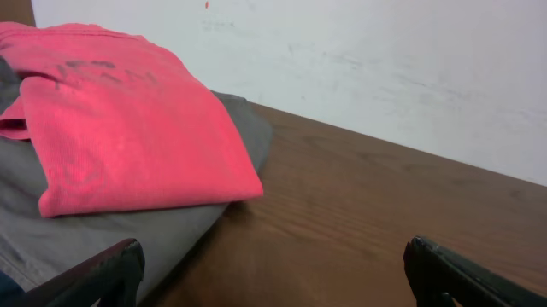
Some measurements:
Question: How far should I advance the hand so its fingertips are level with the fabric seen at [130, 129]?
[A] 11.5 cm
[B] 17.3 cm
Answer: [A]

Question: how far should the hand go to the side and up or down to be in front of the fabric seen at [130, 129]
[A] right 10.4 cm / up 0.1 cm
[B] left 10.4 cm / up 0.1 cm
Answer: [B]

